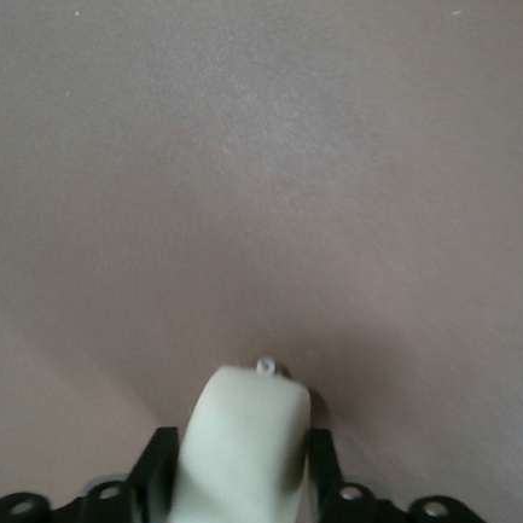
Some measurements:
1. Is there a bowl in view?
No, there isn't.
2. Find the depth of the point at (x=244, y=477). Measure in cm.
around 13.1 centimetres
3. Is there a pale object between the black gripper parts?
Yes, a smooth, pale object sits between the black gripper parts.
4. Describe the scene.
A plain, greyish-brown surface fills most of the view, with soft shadows and a few tiny light specks. At the bottom, a smooth, whitish object with rounded corners sits between two black gripper parts, with a tiny ring-like piece at its far end.
